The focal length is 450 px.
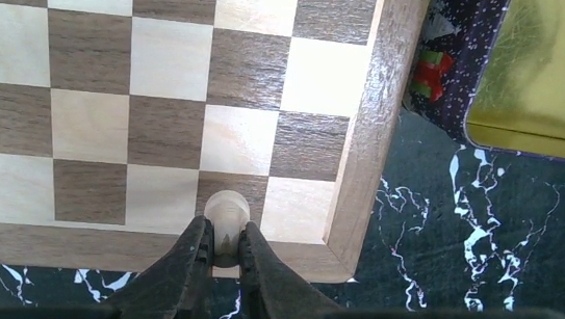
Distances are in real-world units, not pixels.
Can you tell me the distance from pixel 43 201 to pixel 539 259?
0.898 ft

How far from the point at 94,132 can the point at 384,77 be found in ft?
0.397

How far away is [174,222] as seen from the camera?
0.651 feet

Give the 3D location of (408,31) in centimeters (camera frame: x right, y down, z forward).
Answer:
(4.9, -5.1, 18.7)

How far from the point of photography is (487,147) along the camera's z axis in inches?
7.06

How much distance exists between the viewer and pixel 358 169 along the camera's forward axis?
20.5 centimetres

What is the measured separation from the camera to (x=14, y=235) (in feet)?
0.611

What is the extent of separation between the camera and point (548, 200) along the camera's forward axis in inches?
10.37

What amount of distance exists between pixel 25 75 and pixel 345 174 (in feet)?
0.455

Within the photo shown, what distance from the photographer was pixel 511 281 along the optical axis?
281mm

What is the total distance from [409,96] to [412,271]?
108 millimetres

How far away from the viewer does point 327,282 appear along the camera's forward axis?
8.86 inches

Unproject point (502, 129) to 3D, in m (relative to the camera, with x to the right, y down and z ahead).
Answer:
(0.107, -0.015, 0.234)

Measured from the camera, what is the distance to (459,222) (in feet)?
0.847

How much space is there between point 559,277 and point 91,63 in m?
0.289

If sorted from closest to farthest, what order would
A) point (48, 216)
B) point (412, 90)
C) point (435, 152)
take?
point (48, 216), point (412, 90), point (435, 152)

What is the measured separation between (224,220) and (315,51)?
0.080 m

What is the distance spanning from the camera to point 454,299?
0.914 feet

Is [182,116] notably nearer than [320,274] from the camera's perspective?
Yes

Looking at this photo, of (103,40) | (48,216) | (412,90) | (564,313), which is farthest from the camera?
(564,313)

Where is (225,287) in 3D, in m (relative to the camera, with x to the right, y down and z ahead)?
(-0.032, 0.071, 0.246)

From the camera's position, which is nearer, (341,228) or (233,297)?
(341,228)

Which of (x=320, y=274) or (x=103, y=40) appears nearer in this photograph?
(x=103, y=40)
